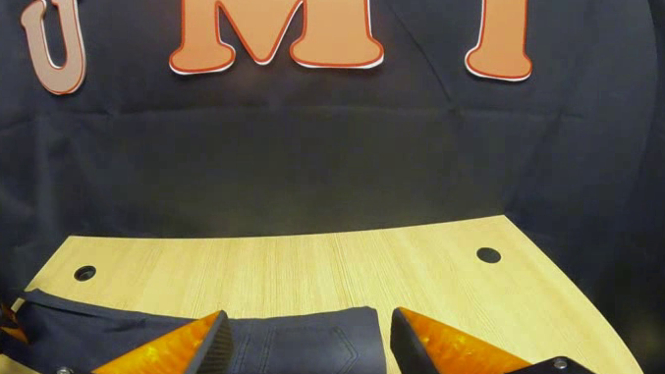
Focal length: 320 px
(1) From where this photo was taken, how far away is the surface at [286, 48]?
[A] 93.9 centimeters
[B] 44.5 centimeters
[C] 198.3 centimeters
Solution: B
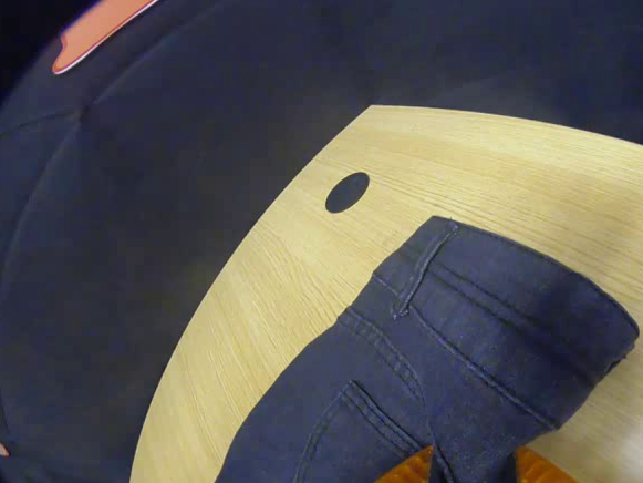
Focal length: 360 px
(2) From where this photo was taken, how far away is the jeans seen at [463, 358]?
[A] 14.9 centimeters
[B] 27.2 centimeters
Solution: A
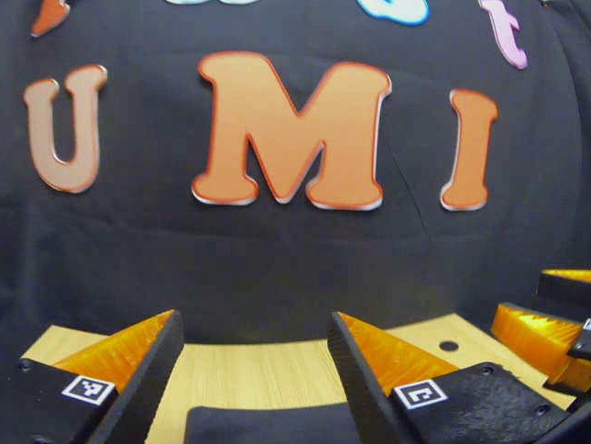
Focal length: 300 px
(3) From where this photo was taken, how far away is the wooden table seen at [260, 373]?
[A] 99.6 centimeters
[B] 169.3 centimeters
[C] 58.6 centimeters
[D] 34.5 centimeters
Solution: C
